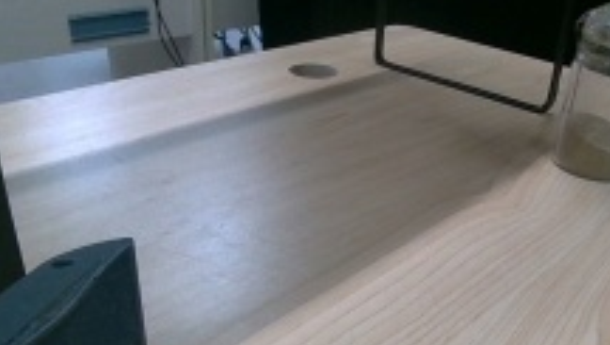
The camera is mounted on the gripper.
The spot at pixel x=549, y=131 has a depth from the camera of 63 centimetres.
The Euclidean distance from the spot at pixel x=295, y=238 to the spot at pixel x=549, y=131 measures 35 centimetres.
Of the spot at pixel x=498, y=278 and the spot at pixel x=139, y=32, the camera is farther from the spot at pixel x=139, y=32.
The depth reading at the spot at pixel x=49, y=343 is 7 centimetres.
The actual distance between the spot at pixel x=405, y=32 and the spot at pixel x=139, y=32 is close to 107 centimetres.
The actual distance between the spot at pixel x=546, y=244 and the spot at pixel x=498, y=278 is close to 6 centimetres.
